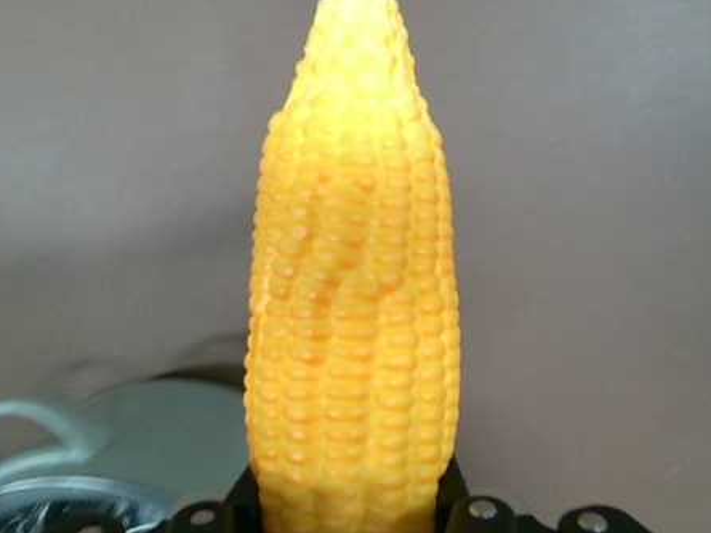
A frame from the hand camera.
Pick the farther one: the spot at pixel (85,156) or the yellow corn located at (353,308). The spot at pixel (85,156).
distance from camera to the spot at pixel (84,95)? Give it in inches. Approx. 15.6 in.
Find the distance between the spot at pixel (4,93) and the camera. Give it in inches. Approx. 16.0 in.
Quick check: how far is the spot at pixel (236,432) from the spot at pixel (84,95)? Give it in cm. Approx. 23.1 cm.
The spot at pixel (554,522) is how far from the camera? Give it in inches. Approx. 16.1 in.
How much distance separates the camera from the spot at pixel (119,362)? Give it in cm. Approx. 43.5 cm.
